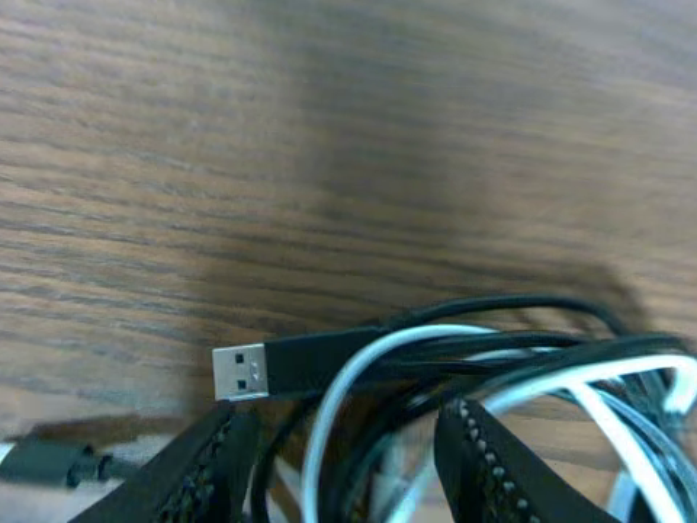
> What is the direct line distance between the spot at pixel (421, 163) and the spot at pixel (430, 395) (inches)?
2.8 inches
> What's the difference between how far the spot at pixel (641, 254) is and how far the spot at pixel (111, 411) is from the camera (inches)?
1.4 inches
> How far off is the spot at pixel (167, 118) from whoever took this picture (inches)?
5.5 inches
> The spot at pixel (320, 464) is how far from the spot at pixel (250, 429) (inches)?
2.0 inches
